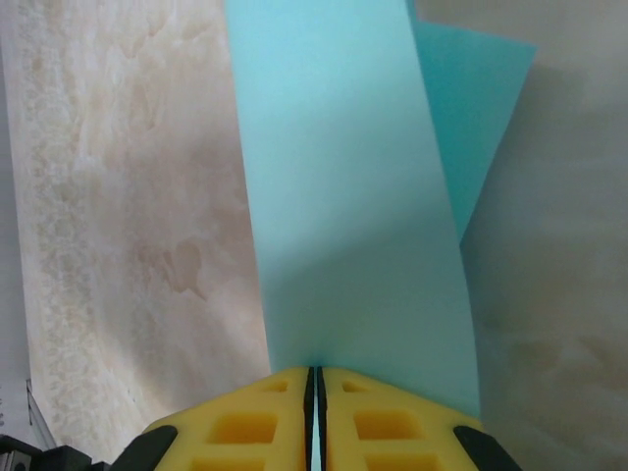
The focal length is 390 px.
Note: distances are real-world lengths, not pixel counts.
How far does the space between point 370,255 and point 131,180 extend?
189mm

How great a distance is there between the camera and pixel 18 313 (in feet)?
1.958

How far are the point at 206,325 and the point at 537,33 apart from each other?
158mm

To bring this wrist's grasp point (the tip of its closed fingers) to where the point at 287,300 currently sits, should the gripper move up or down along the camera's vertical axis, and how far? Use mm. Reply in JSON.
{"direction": "up", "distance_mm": 20}

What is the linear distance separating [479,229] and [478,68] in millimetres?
33

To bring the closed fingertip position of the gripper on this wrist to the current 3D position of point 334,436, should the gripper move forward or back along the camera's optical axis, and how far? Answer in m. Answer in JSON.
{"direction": "back", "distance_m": 0.032}

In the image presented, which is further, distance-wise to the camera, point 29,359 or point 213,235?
point 29,359

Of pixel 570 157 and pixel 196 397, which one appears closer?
pixel 570 157

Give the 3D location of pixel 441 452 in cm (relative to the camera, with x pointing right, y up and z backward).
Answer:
(1.9, -3.2, -5.7)

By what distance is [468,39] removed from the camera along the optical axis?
0.250ft

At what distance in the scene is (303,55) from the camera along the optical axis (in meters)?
0.089

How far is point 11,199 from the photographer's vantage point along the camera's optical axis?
1.888 ft

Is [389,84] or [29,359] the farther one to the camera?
[29,359]

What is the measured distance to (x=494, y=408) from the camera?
0.085 m

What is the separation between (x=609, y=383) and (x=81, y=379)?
40.7 centimetres

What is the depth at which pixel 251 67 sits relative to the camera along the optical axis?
3.86 inches

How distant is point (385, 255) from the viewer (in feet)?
0.266

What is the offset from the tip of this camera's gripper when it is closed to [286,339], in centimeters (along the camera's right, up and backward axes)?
(-0.8, 1.0, -0.5)

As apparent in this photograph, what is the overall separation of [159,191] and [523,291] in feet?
0.577

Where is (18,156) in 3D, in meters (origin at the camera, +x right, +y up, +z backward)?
(-0.389, 0.109, -0.502)

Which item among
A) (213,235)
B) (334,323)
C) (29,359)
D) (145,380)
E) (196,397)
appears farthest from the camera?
(29,359)

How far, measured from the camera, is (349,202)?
0.085m

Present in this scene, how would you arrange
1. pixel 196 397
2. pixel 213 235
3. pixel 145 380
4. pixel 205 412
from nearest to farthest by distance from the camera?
pixel 205 412
pixel 213 235
pixel 196 397
pixel 145 380

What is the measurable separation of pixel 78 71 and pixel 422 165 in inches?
11.89

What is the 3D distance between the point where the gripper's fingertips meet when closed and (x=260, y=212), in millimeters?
45

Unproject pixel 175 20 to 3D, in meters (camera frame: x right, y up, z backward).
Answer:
(-0.063, 0.099, -0.172)

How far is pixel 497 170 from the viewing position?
0.080 m
